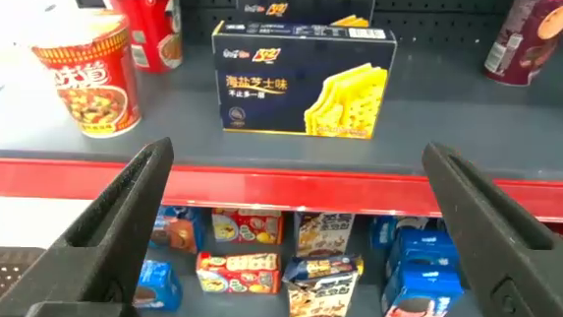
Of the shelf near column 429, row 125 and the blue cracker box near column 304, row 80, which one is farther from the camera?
the shelf

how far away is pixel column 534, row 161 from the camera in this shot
30.1 centimeters

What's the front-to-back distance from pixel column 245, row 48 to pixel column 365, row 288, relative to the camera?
32.3 centimeters

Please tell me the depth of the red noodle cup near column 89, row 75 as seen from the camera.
25.9 centimeters

